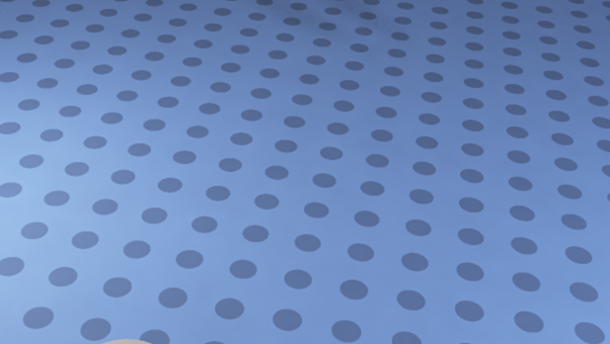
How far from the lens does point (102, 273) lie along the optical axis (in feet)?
2.618

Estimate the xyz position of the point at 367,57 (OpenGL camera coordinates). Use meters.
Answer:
(0.092, 0.168, -1.198)

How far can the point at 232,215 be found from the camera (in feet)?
2.906

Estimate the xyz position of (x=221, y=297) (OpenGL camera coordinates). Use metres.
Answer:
(-0.081, -0.122, -0.785)

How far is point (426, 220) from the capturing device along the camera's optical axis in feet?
2.964

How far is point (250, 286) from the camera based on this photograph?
80.0 centimetres

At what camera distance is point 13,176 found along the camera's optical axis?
91.1cm

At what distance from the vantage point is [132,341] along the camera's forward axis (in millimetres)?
700

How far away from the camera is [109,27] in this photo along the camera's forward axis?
1219 millimetres

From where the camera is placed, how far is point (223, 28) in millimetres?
1242

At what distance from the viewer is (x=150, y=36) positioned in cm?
120.6
